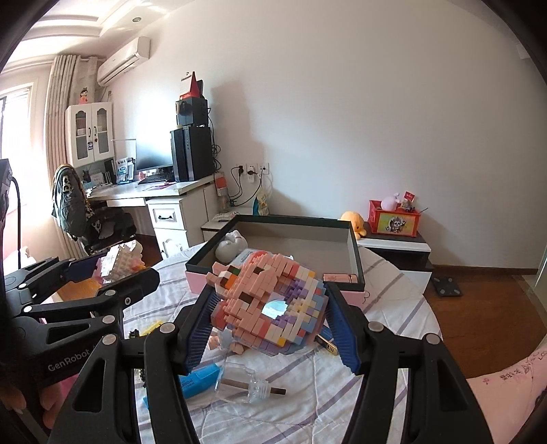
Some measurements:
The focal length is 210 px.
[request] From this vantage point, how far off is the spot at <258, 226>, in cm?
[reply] around 52.0cm
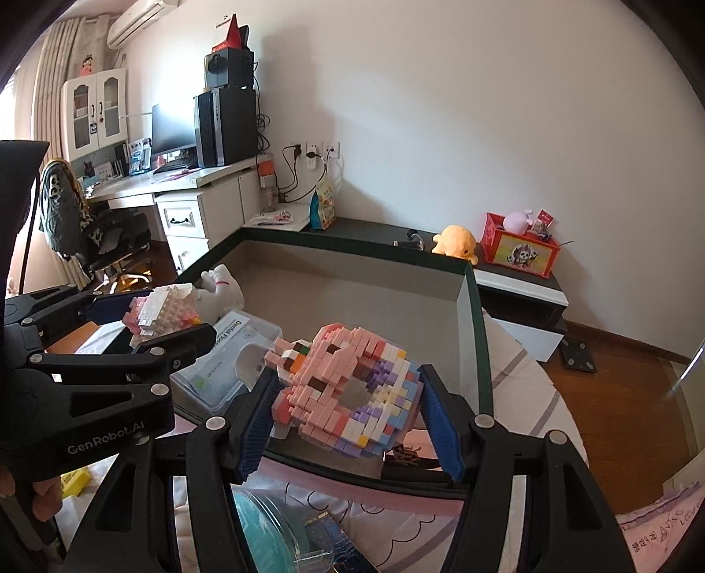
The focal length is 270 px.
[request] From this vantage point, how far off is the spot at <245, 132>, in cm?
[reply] around 102.9cm
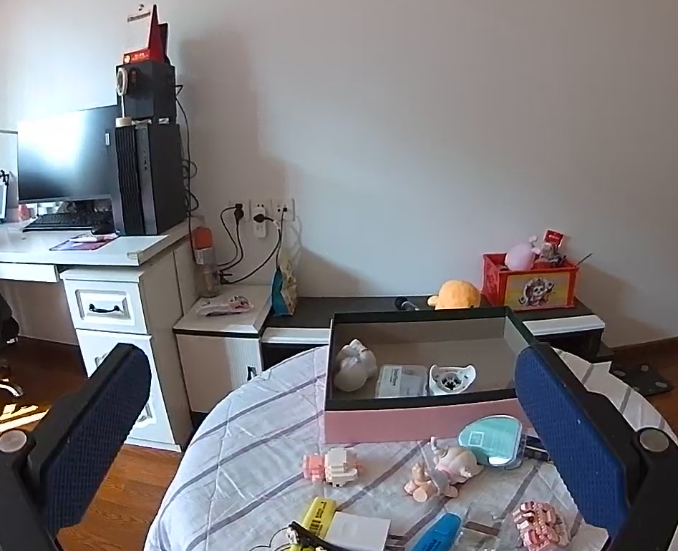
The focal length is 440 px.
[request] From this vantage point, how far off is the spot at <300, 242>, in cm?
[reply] around 169.3cm
